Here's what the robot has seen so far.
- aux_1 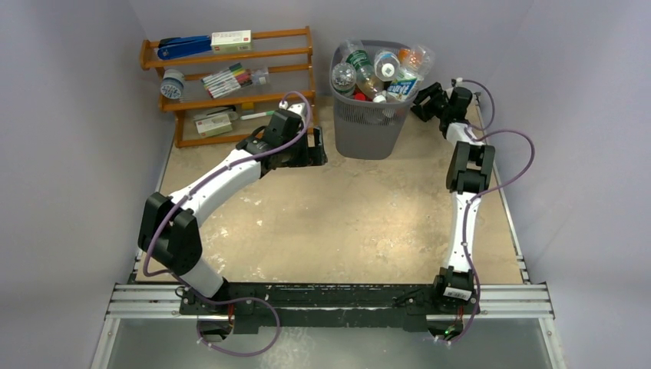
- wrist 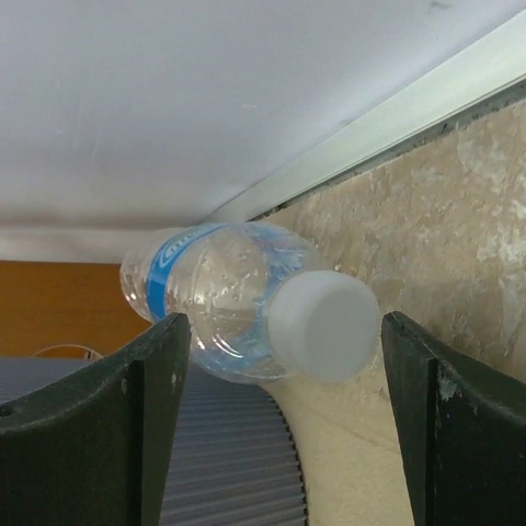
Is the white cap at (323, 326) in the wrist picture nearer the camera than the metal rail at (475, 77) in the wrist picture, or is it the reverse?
white cap
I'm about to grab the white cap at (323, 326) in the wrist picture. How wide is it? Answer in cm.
3.3
